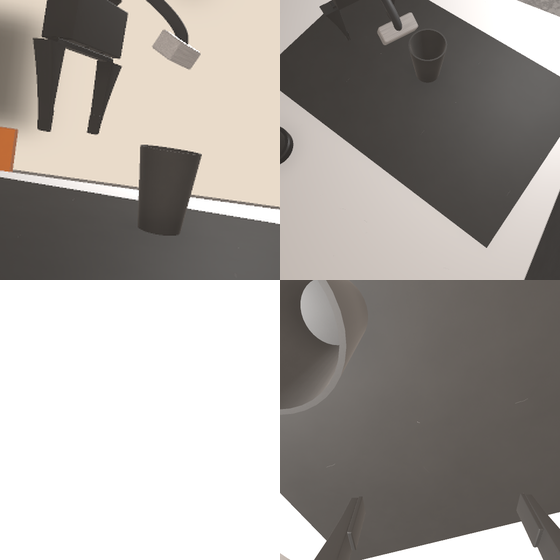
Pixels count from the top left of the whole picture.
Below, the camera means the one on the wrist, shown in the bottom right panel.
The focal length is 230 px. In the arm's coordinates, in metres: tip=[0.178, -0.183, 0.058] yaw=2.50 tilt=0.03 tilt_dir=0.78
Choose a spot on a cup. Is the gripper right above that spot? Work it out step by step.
Cup: pixel (316, 338)
Going straight down, the gripper lands at: (432, 418)
Gap right in the picture ~ -0.099 m
Gap up in the picture ~ 0.083 m
Picture right, in the arm's axes = (cos(yaw), sin(yaw)) = (cos(2.50), sin(2.50)) = (-0.801, 0.598)
Picture up, in the arm's axes = (-sin(yaw), cos(yaw)) = (-0.598, -0.801)
Move = gap right * picture right + gap up * picture up = -0.099 * (-0.801, 0.598) + 0.083 * (-0.598, -0.801) = (0.030, -0.126) m
Goal = tip + move = (0.178, -0.183) + (0.030, -0.126) = (0.208, -0.309) m
Distance to move = sqrt(0.030**2 + (-0.126)**2) = 0.130 m
Lined up (within 0.02 m)? 0.130 >= 0.02, so no
